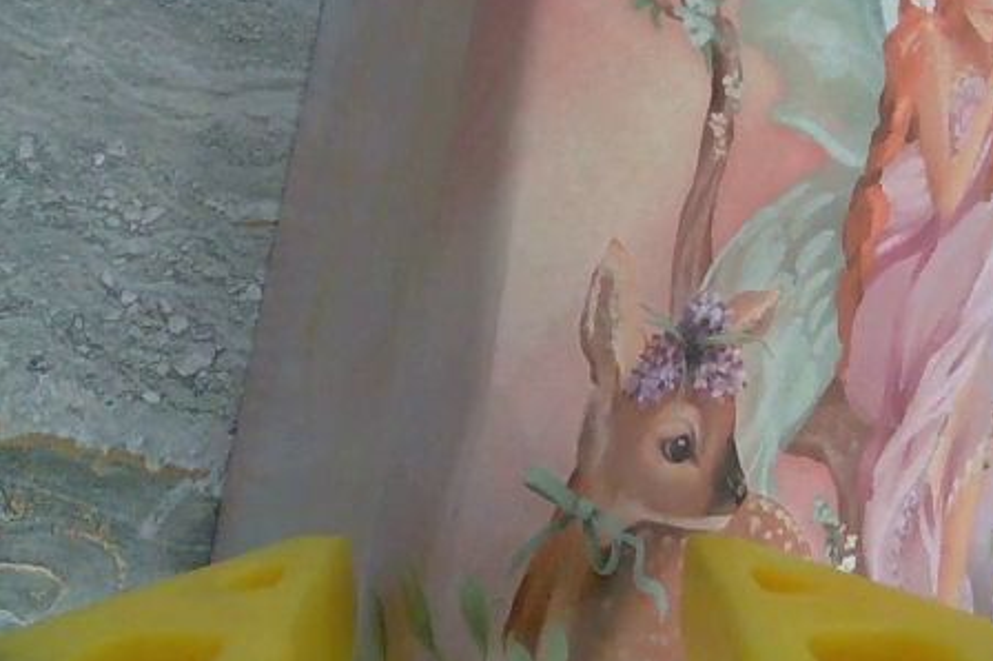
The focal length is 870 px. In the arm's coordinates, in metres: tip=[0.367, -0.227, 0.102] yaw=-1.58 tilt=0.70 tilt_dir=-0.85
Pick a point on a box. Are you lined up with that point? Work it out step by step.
Box: pixel (451, 120)
Going straight down, the gripper lands at: (517, 583)
Offset right in the picture ≈ -0.003 m
Offset up in the picture ≈ 0.050 m
Picture right, in the arm's axes = (cos(yaw), sin(yaw)) = (cos(-1.58), sin(-1.58)) = (-0.009, -1.000)
Picture up, in the arm's axes = (-sin(yaw), cos(yaw)) = (1.000, -0.009)
Move = offset right × picture right + offset up × picture up = -0.003 × (-0.009, -1.000) + 0.050 × (1.000, -0.009) = (0.050, 0.003) m
Target = tip + move = (0.367, -0.227) + (0.050, 0.003) = (0.417, -0.224) m
Length of the move = √(0.050² + 0.003²) = 0.050 m
Lined up (within 0.02 m)? 0.050 ≥ 0.02, so no
